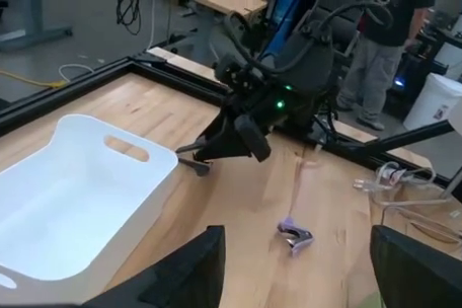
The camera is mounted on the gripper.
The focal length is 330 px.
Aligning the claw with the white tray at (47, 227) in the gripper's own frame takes 24.5 cm left and 10.1 cm down.
